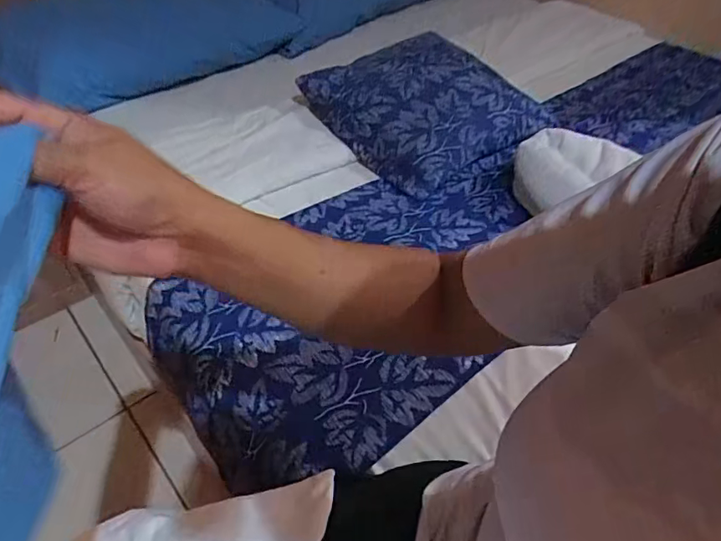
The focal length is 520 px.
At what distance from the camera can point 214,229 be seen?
28.0cm

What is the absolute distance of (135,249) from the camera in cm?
26.9

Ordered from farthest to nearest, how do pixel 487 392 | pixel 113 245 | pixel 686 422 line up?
pixel 487 392 > pixel 113 245 > pixel 686 422

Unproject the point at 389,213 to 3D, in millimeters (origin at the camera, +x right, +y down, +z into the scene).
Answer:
(48, -93, 857)

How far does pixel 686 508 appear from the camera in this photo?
0.706ft

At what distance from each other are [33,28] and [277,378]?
1.085m

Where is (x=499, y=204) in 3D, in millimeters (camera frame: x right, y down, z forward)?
(238, -112, 887)

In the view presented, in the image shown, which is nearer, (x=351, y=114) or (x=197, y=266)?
(x=197, y=266)

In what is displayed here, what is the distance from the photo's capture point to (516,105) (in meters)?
0.990

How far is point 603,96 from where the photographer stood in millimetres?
1112

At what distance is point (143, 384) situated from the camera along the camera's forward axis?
4.104ft

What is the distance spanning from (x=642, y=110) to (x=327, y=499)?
3.324 ft

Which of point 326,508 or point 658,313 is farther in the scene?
point 326,508

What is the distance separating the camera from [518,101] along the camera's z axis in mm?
996

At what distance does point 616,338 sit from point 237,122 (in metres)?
0.857

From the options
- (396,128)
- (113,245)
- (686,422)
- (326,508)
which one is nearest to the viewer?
(686,422)

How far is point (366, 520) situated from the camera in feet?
1.587

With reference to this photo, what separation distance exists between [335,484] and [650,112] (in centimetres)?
98.9

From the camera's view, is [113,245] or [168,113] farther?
[168,113]

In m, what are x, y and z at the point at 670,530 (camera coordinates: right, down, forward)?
(0.128, 0.108, 0.215)

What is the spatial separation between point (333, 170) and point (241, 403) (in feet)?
1.532

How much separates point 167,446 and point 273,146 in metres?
0.683

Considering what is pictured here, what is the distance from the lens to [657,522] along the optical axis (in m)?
0.220
